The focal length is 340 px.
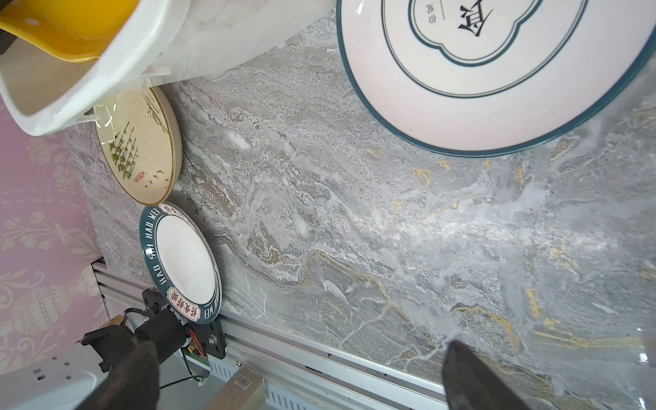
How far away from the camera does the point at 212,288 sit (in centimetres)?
48.0

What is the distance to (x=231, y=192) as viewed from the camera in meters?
0.402

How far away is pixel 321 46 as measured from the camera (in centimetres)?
28.0

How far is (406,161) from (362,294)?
0.454ft

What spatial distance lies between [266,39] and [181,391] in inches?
25.65

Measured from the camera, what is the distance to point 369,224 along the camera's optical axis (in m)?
0.319

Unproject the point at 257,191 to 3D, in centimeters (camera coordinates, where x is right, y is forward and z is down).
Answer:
(-8.0, 37.9, -1.6)

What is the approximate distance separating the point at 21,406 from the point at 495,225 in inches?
18.80

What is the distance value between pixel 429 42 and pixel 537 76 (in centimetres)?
6.9

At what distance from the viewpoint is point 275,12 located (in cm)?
20.6

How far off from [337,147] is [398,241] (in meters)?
0.094

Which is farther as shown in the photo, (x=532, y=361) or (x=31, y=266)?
(x=31, y=266)

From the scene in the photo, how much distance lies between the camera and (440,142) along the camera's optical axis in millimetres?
249

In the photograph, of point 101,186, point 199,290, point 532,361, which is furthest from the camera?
point 101,186

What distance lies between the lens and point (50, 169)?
0.639 m

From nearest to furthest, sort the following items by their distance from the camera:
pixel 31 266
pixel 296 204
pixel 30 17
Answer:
pixel 30 17, pixel 296 204, pixel 31 266

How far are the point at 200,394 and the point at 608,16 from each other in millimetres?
702

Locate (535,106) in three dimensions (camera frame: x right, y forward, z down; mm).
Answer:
(126, 217, -58)

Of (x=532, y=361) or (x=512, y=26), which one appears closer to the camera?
(x=512, y=26)

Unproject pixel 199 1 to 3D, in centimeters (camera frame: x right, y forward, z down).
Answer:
(-5.8, 14.3, -8.7)

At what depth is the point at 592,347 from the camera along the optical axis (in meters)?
0.263

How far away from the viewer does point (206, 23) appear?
16.2 centimetres
